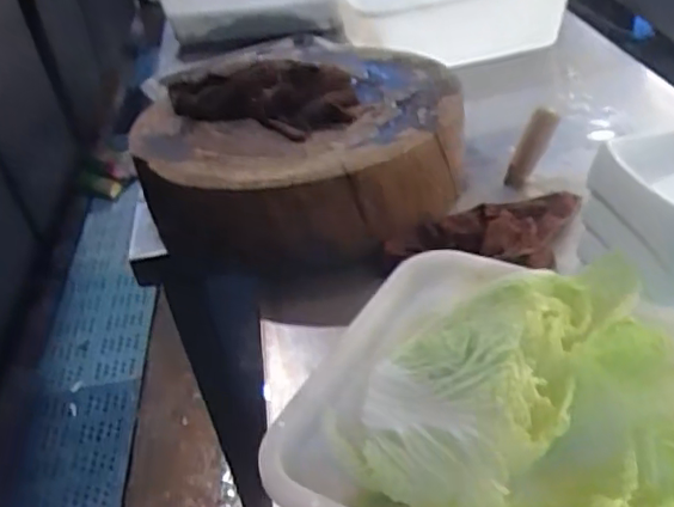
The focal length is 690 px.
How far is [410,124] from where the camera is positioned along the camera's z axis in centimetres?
75.3

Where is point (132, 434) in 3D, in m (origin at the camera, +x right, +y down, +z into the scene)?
(-0.470, 0.415, 1.580)

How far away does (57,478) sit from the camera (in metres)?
1.55

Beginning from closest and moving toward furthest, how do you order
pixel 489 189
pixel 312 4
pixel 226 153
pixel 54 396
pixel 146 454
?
pixel 226 153
pixel 489 189
pixel 312 4
pixel 146 454
pixel 54 396

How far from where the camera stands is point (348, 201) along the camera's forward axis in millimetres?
695

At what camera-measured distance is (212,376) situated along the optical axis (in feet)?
3.08

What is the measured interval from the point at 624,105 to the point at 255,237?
0.60 m

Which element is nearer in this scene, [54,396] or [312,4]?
[312,4]

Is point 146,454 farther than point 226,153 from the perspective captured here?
Yes

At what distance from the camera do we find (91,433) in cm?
161.8

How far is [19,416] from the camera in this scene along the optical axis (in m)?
1.64

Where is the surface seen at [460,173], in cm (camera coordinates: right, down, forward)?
(14.5, -9.3, 81.0)

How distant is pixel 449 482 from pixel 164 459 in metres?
1.24

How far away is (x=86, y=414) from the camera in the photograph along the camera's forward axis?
1.68 metres

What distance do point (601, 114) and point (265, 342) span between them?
651 mm

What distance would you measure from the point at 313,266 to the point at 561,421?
38.2cm

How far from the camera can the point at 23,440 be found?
1.61m

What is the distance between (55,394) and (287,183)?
1.30 m

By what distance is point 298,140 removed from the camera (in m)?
0.77

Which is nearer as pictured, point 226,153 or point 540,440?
point 540,440

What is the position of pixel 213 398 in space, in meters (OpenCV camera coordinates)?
(-0.176, 0.206, 0.978)

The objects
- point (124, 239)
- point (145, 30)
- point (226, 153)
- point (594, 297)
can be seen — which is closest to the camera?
point (594, 297)

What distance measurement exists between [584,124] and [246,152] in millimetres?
544
